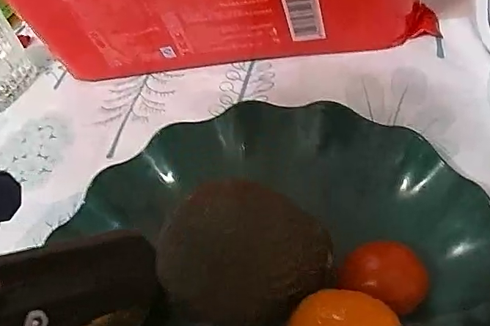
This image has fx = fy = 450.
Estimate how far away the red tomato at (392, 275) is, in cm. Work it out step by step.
Physical size ≈ 3.7 cm
Edges: (347, 255), (427, 291)
Size in the image = sqrt((427 - 347)^2 + (291 - 255)^2) = 88 px
Distance = focal length * physical size / size in the image = 450 * 3.7 / 88 = 18.9 cm
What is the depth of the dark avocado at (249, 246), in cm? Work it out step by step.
Physical size ≈ 6.6 cm
Edges: (172, 304), (301, 208)
Size in the image = sqrt((301 - 172)^2 + (304 - 208)^2) = 161 px
Distance = focal length * physical size / size in the image = 450 * 6.6 / 161 = 18.4 cm
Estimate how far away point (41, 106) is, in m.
0.328
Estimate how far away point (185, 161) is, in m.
0.241
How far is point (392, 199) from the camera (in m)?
0.214
